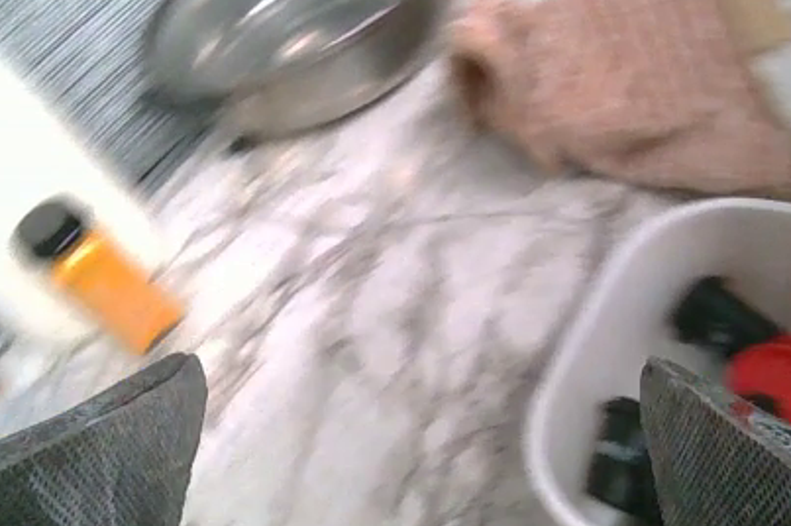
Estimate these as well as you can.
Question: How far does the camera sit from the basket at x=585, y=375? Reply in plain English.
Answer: The basket at x=585, y=375 sits about 12.6 in away.

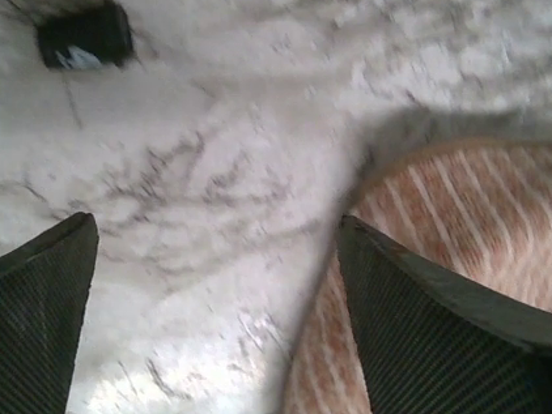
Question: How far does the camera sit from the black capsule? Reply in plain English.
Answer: The black capsule sits about 9.6 in away.

